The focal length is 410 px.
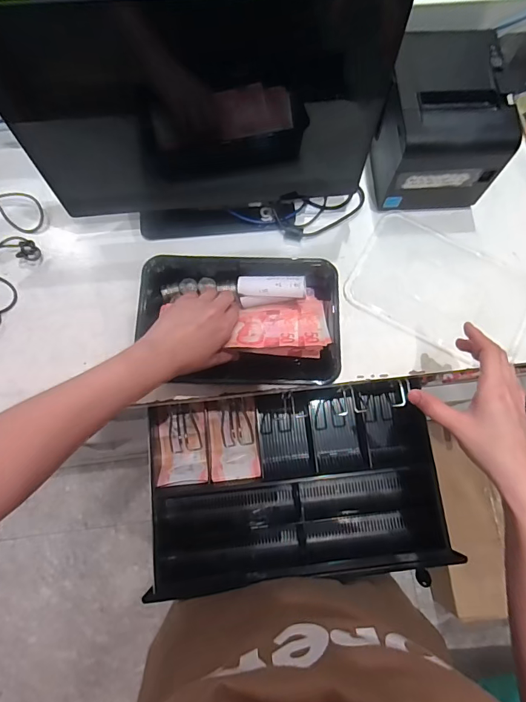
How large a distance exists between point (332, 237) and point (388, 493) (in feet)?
1.161

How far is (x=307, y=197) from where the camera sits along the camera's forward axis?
0.561 metres

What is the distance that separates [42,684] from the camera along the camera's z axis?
109.1cm

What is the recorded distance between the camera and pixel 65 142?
551 millimetres

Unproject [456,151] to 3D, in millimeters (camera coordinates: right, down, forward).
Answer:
(216, -222, 451)

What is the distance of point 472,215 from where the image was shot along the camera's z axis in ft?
1.838

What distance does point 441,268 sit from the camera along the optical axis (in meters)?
0.546

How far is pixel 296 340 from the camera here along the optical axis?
461mm

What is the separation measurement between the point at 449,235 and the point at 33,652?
142.8 cm

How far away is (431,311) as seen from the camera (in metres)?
0.531

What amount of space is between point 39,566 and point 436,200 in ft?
4.453

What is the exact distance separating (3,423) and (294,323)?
306 millimetres

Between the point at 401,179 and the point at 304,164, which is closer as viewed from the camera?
the point at 401,179

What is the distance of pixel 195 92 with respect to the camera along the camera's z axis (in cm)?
55.2

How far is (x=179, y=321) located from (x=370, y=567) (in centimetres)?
39.0

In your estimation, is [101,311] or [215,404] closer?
[101,311]

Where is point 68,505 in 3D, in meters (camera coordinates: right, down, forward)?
(-0.574, 0.457, 1.224)

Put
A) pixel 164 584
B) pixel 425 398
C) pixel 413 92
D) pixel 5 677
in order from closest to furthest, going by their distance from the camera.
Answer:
pixel 425 398 < pixel 413 92 < pixel 164 584 < pixel 5 677

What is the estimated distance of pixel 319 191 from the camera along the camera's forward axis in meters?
0.566

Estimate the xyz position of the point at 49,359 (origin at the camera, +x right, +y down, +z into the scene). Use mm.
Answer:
(-261, 10, 508)

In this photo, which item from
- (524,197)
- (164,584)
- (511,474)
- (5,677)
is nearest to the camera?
(511,474)

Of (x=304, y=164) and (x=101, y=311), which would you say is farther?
(x=304, y=164)

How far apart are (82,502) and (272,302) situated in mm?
1036
